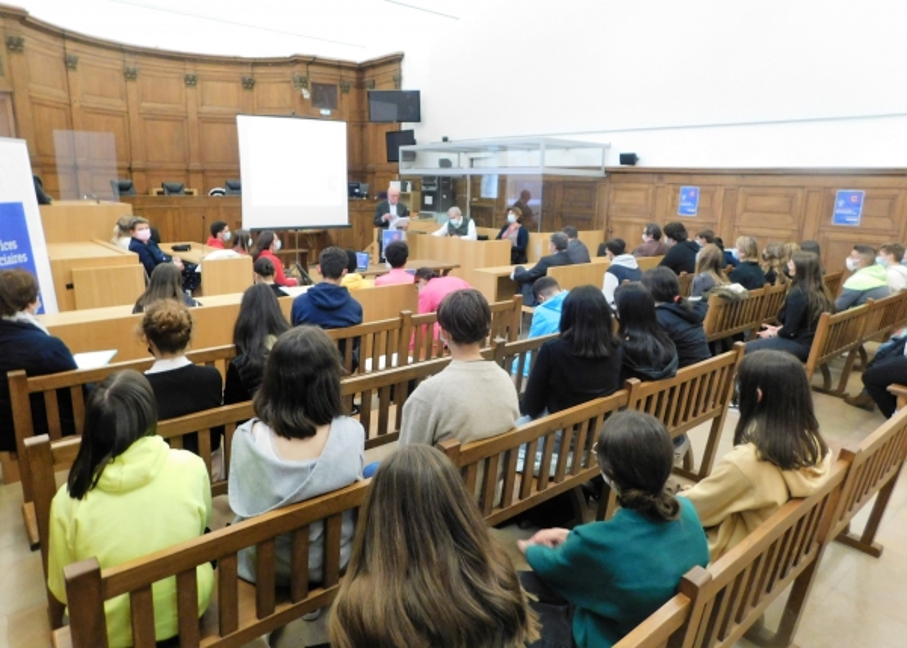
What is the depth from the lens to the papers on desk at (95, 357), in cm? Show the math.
Edges: (73, 357), (117, 352)
Real span across the view: about 20.9 cm
Apparent span = sqrt((117 - 73)^2 + (357 - 352)^2) = 44 px
Focal length: about 580 px
Distance from the camera = focal length * real span / apparent span = 580 * 20.9 / 44 = 275.5 cm
